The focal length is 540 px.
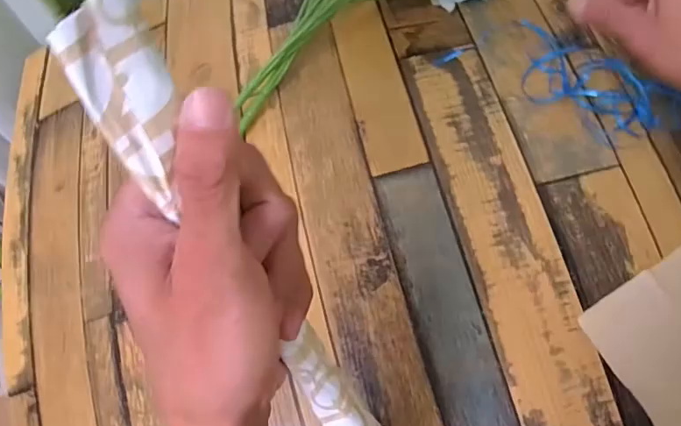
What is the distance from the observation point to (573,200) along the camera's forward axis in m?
0.445

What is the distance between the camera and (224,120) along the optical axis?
0.172 m

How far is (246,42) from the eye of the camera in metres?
0.607

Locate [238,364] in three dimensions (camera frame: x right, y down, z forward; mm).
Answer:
(-36, 50, 178)

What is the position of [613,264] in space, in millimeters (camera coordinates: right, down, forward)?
(230, 41, 416)

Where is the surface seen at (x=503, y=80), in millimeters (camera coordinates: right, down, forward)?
(158, -136, 514)

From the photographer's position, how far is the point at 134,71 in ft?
0.532

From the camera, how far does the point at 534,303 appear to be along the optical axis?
1.358 feet

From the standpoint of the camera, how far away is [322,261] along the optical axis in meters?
0.468

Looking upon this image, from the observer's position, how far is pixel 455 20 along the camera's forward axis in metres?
0.561

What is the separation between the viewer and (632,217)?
16.83 inches

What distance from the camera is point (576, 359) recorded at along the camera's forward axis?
1.273ft

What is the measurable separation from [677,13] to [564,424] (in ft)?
1.029
